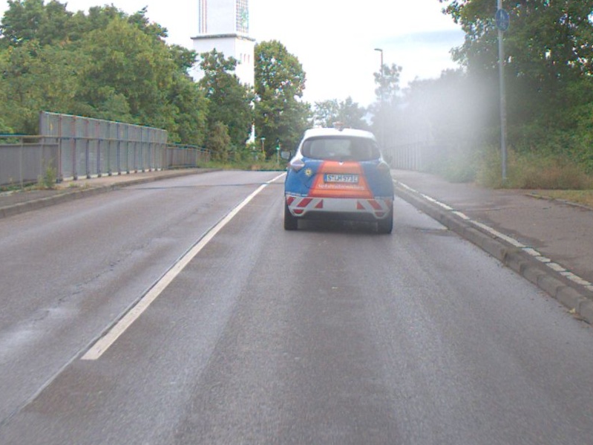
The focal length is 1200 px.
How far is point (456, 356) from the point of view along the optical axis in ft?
27.3

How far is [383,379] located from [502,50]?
32.9m

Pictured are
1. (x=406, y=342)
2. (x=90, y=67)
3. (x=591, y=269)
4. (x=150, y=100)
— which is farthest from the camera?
(x=150, y=100)

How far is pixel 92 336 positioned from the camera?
8.92 m

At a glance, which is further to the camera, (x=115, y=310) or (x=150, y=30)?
(x=150, y=30)

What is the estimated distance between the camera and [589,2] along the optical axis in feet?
134

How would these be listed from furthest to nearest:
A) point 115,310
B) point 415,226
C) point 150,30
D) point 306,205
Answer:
point 150,30, point 415,226, point 306,205, point 115,310

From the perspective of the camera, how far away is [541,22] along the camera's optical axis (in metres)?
39.1

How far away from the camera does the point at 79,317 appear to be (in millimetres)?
9737

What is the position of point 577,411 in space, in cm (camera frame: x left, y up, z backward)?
(-157, -100, -673)

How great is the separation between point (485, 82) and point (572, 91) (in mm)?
2898

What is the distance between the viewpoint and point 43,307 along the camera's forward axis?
1035cm

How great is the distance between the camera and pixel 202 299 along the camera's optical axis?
1088 cm

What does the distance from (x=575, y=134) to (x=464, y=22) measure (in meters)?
7.32

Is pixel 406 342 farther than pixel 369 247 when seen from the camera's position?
No

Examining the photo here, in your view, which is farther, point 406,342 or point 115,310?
point 115,310

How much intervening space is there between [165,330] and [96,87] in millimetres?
53955

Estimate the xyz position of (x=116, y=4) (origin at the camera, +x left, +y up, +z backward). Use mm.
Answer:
(10540, 12094, -69827)

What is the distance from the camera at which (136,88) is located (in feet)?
205

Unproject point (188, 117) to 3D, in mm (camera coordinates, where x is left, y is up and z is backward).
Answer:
(6420, 5925, -70983)

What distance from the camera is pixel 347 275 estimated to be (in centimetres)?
1270

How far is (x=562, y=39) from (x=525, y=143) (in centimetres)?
561

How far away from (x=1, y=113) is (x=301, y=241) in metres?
39.8
